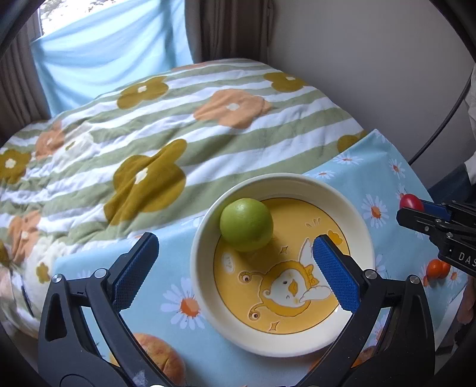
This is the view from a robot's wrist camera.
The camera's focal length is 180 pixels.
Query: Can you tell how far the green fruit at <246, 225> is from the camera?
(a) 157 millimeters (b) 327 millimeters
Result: a
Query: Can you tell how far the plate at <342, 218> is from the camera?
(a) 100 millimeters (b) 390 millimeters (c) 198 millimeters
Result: c
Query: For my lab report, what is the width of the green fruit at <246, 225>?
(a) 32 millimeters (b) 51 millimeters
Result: b
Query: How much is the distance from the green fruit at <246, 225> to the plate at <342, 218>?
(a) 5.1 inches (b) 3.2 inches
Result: a
